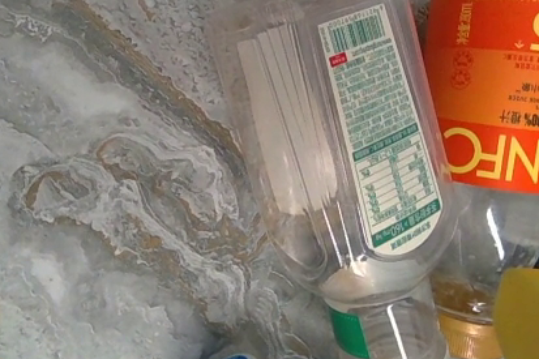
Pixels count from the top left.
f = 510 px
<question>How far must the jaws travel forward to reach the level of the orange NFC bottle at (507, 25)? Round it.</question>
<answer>That'd be 11 centimeters.</answer>
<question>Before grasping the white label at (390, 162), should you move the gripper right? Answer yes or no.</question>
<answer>Yes.</answer>
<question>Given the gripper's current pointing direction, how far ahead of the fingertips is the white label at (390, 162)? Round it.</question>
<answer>The white label at (390, 162): 7 centimeters.</answer>
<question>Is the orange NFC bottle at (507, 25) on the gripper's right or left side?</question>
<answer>Right, no doubt.</answer>
